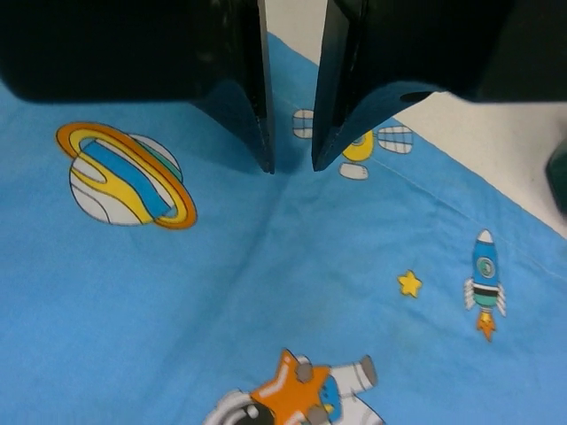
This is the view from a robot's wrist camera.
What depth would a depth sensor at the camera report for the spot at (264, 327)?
About 14.2 cm.
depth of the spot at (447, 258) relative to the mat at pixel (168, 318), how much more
About 5.3 cm.
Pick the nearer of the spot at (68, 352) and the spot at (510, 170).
The spot at (68, 352).
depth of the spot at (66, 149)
About 13.0 cm.
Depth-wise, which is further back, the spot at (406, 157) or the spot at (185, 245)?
The spot at (406, 157).
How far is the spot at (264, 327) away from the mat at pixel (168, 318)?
About 3.8 cm.
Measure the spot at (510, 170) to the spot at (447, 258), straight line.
About 8.2 cm.
